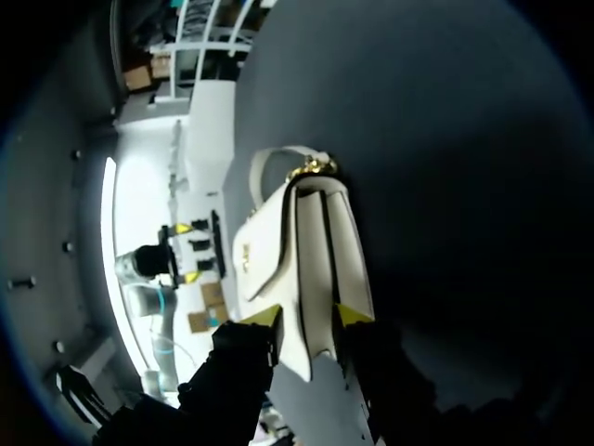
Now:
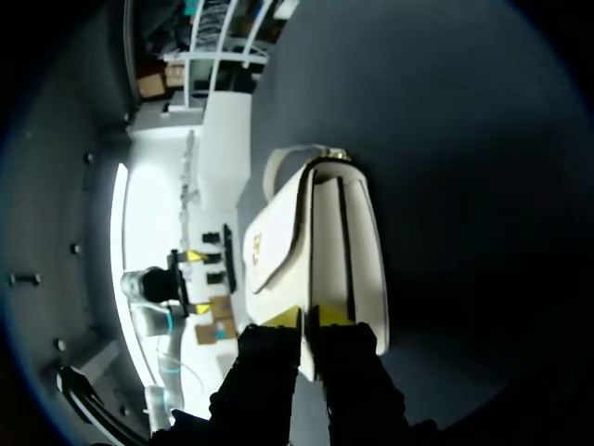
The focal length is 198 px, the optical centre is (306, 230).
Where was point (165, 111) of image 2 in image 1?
[152, 102]
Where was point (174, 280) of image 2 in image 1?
[164, 254]
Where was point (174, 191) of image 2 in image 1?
[163, 181]
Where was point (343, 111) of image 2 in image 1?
[305, 93]
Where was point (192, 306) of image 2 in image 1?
[181, 277]
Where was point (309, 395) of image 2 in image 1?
hidden
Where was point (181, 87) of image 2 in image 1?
[167, 78]
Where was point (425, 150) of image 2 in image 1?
[357, 114]
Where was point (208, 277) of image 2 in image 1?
[198, 264]
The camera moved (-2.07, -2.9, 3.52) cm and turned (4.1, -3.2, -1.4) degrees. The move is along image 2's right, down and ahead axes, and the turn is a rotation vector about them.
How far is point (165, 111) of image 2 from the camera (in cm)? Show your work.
Match in image 1: (152, 102)
Lens distortion: too large to triangulate
Estimated depth ≈ 228.2 cm
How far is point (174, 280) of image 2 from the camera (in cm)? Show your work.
Match in image 1: (164, 254)
Lens distortion: too large to triangulate
Estimated depth ≈ 32.7 cm
